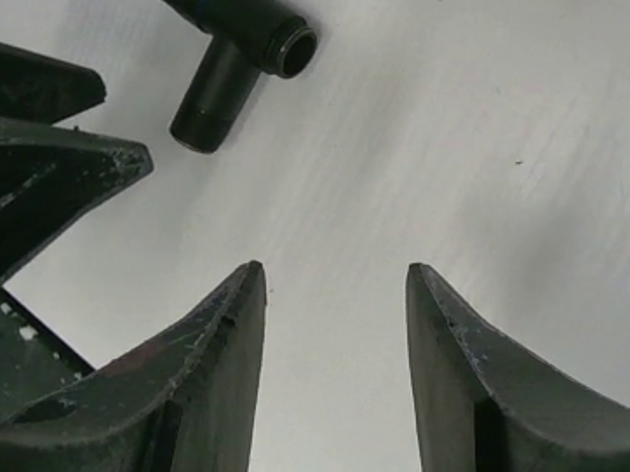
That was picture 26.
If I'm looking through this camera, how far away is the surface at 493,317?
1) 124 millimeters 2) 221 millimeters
2

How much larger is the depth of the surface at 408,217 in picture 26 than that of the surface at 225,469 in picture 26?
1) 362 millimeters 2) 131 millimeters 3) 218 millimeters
2

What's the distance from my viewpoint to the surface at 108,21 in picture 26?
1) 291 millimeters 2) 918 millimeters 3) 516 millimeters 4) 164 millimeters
1

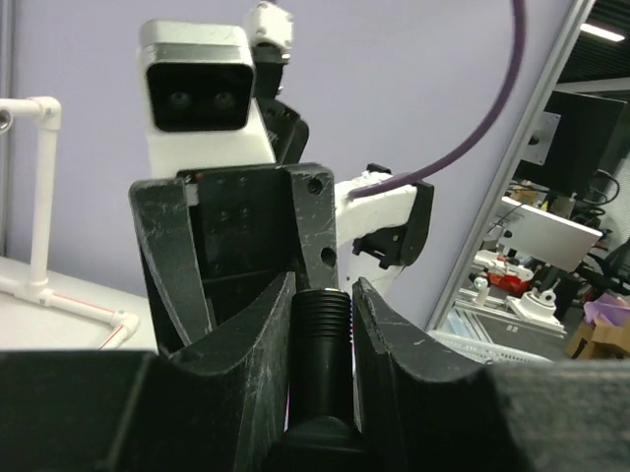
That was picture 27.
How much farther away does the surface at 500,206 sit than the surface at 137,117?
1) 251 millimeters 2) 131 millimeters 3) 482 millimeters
1

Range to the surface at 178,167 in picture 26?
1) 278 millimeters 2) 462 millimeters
1

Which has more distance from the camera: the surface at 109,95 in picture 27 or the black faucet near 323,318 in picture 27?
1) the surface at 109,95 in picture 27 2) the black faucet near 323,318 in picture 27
1

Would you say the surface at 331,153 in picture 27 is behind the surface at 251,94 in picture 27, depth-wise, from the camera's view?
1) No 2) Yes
2

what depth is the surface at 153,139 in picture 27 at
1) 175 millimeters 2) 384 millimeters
1

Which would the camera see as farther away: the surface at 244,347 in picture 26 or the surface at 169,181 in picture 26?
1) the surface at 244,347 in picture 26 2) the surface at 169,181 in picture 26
2

